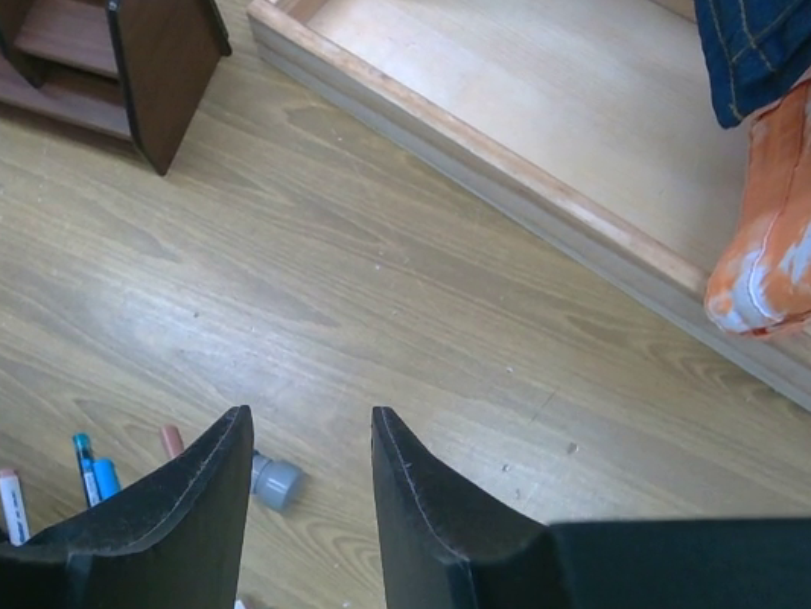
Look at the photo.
* **gap fingertips the blue marker near (81,443) (cm):** 33.6
* **the orange cloth near (761,293) forward offset from fingertips along the tool axis (cm):** 13.7
* **fingertip-to-orange cloth near (761,293) lateral offset (cm):** right by 23.2
